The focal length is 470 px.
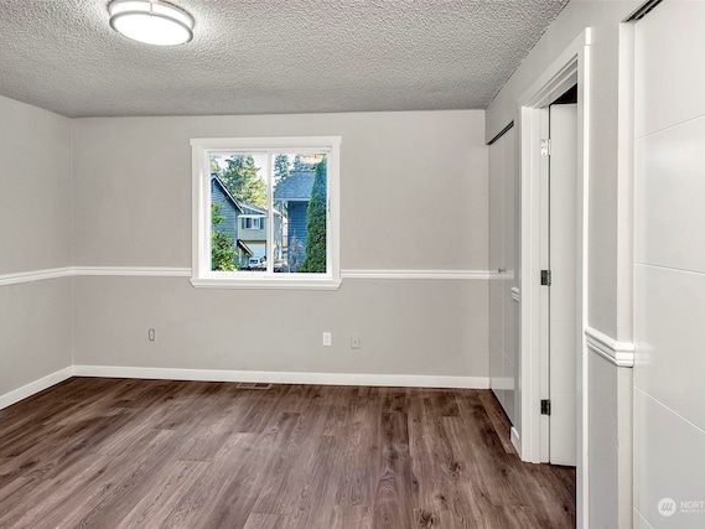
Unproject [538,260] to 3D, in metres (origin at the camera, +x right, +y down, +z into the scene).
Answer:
(1.04, -0.02, 2.60)

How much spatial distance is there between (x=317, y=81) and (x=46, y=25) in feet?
4.99

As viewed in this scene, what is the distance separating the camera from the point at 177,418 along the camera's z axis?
10.8ft

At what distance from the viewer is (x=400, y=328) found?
397 centimetres

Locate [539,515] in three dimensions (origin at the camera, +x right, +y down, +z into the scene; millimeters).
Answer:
(856, 1151, 2128)

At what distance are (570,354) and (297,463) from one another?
164cm

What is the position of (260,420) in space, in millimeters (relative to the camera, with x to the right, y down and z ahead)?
(-636, 1083, 3229)

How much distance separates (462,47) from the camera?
8.42ft

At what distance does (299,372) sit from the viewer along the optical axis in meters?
4.04

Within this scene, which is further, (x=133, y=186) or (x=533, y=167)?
(x=133, y=186)

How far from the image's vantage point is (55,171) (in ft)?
13.0

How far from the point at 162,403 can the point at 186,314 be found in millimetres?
834

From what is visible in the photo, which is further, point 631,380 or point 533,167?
point 533,167

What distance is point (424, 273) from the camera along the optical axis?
3.92 metres

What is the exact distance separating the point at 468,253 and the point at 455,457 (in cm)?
175

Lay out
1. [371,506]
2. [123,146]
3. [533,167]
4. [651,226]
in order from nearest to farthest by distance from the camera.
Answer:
[651,226], [371,506], [533,167], [123,146]

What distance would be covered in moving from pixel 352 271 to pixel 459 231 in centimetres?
96

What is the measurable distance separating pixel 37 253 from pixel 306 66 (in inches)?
107

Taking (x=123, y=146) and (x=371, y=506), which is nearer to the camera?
(x=371, y=506)

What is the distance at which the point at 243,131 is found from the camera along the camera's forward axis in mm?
4017

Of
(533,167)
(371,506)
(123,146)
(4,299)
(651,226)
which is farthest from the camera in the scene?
(123,146)

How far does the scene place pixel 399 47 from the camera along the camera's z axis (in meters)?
2.56

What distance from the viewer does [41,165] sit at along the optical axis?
3.80 meters
